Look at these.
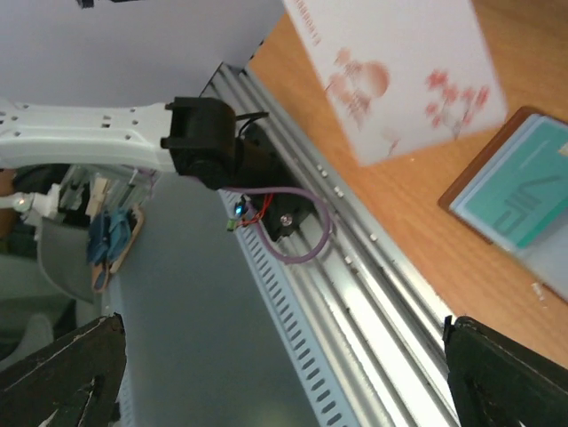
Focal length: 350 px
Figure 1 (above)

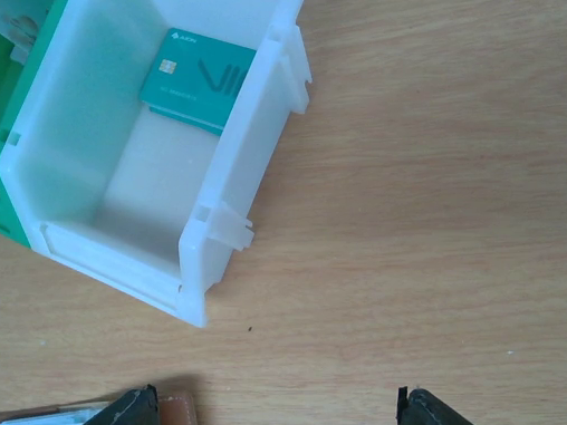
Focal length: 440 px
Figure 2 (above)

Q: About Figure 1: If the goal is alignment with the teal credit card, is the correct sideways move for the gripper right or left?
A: right
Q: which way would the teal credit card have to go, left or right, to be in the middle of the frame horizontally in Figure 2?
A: right
